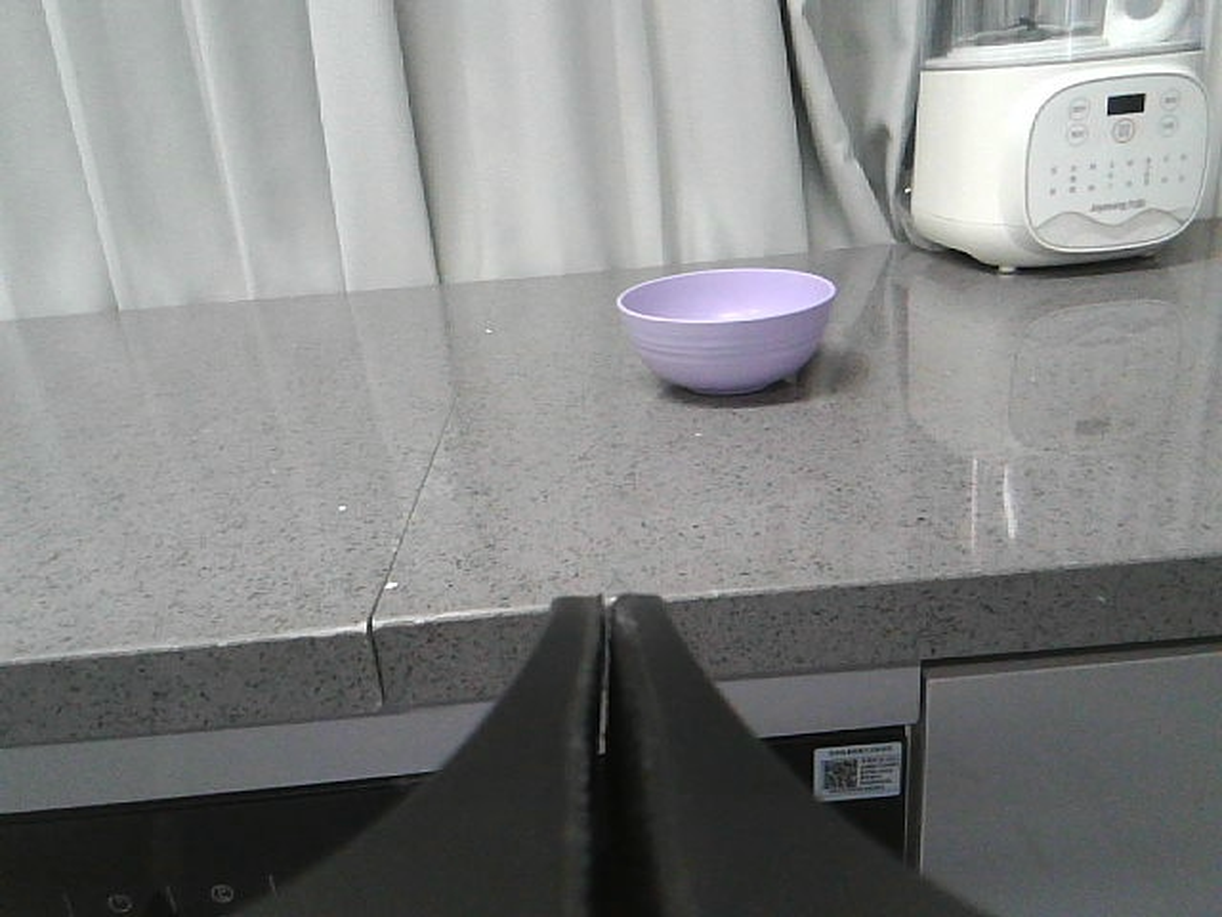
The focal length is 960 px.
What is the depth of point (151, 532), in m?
0.481
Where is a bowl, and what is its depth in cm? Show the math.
Position in the image: (718, 333)
Edge pixels: (629, 337), (825, 326)
Span in the image = sqrt((825 - 629)^2 + (337 - 326)^2) = 196 px
True span ≈ 11.7 cm
Depth = focal length * true span / span in the image = 960 * 11.7 / 196 = 57.3 cm
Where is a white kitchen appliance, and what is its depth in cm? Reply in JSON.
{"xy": [1062, 151], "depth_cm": 74.8}
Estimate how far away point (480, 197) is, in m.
0.973
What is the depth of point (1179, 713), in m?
0.422
